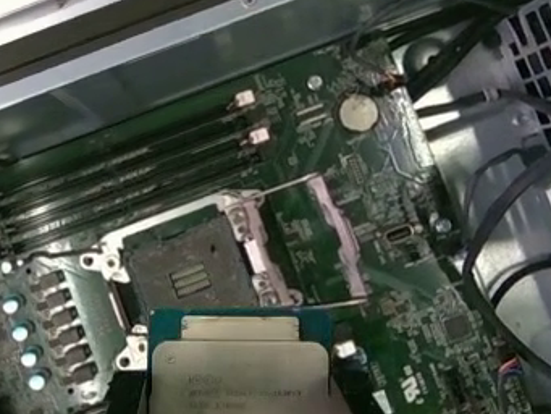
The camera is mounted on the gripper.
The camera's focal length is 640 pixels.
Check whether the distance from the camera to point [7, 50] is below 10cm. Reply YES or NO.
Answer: NO.
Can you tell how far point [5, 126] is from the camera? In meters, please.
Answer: I'd say 0.266m.
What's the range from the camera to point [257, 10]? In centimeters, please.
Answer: The depth is 19.3cm.
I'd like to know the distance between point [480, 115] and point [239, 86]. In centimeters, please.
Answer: Straight line: 13.6cm.
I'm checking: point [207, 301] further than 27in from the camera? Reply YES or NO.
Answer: NO.
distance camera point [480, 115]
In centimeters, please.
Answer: Close to 36.7cm.
